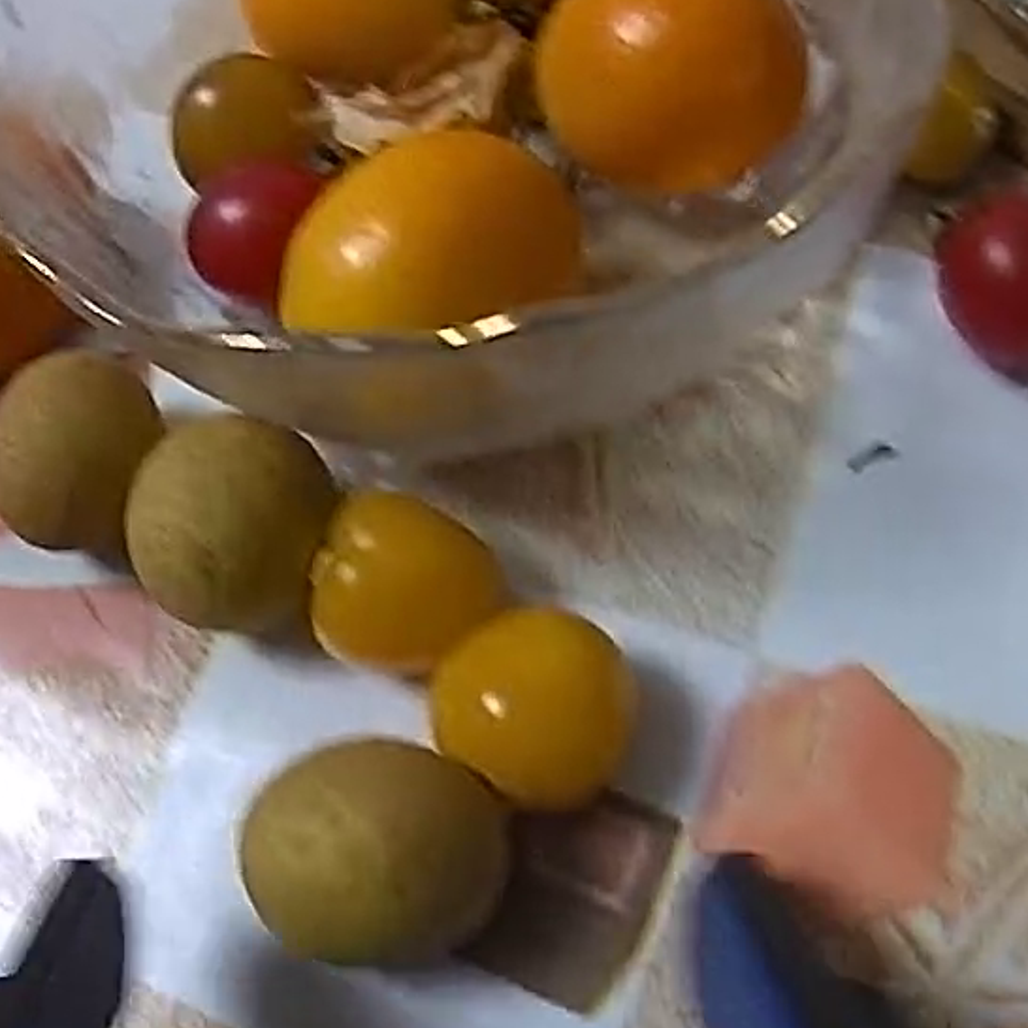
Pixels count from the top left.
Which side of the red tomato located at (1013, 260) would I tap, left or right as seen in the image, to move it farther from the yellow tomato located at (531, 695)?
Left.
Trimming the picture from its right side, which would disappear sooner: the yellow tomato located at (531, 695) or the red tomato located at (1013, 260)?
The red tomato.
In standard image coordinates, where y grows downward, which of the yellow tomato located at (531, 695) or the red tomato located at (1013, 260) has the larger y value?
The yellow tomato.
